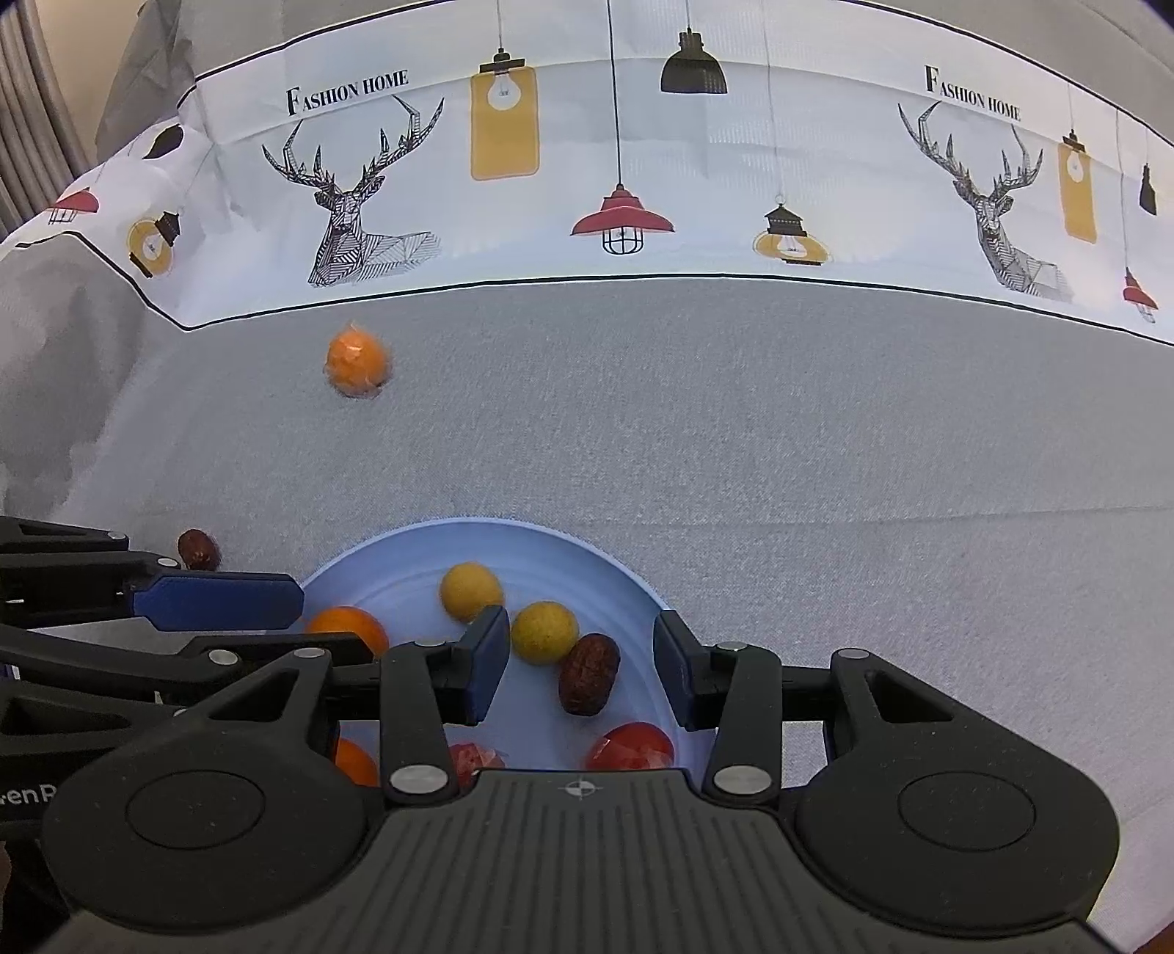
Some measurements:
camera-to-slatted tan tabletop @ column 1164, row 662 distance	no slatted tan tabletop visible
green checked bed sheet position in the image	can't see any green checked bed sheet
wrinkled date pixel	column 588, row 674
